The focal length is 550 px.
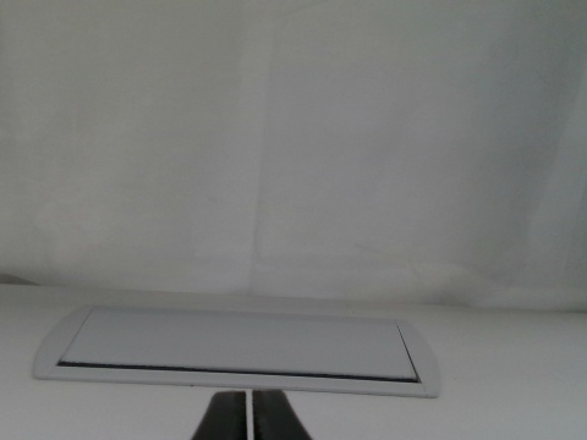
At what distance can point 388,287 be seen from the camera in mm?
587

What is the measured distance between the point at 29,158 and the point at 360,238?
33.4cm

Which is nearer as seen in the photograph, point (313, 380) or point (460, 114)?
point (313, 380)

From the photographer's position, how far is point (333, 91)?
50.3 cm

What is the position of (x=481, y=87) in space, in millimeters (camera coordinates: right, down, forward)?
(168, -119, 508)

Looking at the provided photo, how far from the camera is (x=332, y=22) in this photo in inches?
18.87

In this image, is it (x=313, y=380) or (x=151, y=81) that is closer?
(x=313, y=380)

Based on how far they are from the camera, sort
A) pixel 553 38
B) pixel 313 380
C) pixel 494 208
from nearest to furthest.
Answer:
pixel 313 380
pixel 553 38
pixel 494 208

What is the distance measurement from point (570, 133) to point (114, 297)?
46.8 cm

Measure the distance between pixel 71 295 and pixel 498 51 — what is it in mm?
469

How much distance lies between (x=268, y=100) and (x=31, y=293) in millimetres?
312

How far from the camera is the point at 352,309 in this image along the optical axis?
0.573 meters

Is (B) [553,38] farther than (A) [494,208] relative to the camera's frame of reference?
No

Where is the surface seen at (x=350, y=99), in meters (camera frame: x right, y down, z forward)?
(0.051, -0.109, 0.507)

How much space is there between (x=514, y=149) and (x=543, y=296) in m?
0.168

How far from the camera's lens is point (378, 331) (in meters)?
0.530

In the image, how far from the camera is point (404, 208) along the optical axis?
55.1cm

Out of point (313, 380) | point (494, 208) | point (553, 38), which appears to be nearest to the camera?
point (313, 380)

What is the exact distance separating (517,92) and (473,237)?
144mm

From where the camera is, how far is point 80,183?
0.537 m

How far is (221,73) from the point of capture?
0.494m

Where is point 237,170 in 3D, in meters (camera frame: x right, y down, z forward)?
(-0.054, -0.048, 0.532)

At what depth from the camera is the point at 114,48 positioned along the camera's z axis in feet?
1.589
